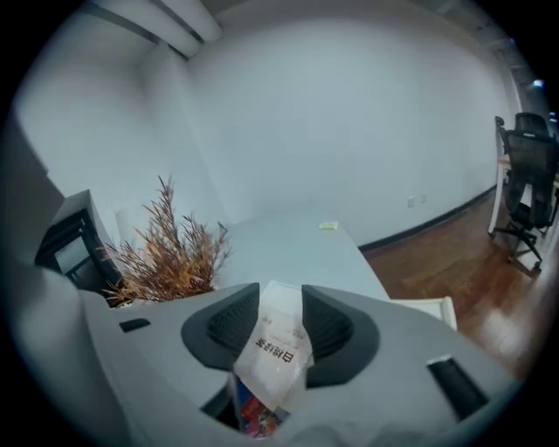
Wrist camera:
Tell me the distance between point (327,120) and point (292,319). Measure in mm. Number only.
1071
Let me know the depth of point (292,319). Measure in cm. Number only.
14.2
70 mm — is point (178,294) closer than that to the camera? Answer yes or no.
No.
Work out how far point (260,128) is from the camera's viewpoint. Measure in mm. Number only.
781
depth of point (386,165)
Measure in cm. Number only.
80.5
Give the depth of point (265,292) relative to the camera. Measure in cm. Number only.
18.9
